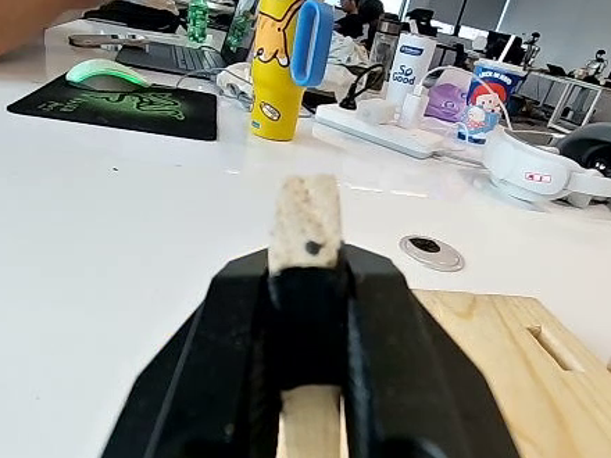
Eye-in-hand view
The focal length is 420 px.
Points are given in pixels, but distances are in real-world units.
Input: distance pixel <136, 326> and pixel <142, 285>
Output: Looks like 3.8 cm.
Input: Distance of pixel <520, 389> relative to pixel <6, 17>?
Output: That's roughly 80.1 cm.
Input: the depth at pixel <504, 103>?
Output: Maybe 81.9 cm.
Input: Hey, which is nearer the camera, pixel <153, 40> or pixel <136, 326>?
Output: Pixel <136, 326> is in front.
Input: What distance is pixel <6, 17> from the camera at?
Output: The depth is 63.1 cm.
Input: Tell me the distance between the camera and pixel <520, 389>.
Output: That's 21.4 cm.
Input: Does pixel <142, 285> lie farther from the camera than pixel <86, 407>?
Output: yes
